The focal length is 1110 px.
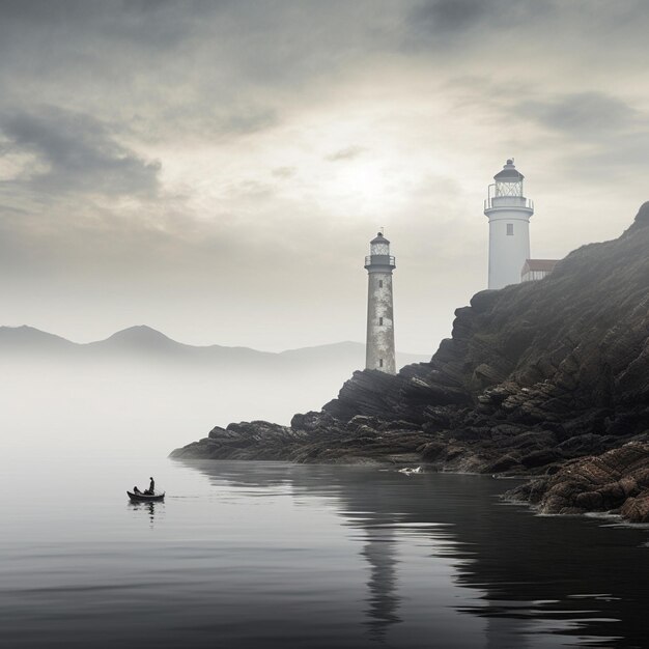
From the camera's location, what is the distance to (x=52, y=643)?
612 inches

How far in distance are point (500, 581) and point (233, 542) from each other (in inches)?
394

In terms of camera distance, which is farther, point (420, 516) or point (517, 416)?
point (517, 416)

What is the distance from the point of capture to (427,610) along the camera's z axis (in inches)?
721

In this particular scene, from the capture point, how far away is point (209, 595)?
20.1 meters

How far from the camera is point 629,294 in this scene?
231ft

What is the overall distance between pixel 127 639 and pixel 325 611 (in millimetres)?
3755

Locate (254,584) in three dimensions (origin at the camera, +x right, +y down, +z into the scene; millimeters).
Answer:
(-1364, 5064, 21688)

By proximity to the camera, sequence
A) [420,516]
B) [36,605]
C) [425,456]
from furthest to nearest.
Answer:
[425,456], [420,516], [36,605]

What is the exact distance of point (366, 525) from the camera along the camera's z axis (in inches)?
1353

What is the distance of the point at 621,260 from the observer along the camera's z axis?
79688 mm

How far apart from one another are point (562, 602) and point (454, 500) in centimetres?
2487

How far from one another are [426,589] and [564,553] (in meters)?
6.43

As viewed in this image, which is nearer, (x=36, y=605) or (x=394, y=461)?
(x=36, y=605)

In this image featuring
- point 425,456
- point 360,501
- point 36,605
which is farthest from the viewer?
point 425,456

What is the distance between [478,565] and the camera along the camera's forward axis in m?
24.2

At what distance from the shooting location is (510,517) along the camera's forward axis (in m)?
35.3

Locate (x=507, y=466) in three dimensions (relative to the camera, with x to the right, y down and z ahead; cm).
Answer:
(989, 765, 6012)

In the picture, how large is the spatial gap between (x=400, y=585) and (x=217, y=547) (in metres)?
8.32

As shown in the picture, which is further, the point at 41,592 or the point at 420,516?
the point at 420,516

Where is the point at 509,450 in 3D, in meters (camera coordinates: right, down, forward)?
(10.65, 7.25, 64.00)

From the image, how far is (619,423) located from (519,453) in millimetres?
5916

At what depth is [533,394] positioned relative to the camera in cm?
6812
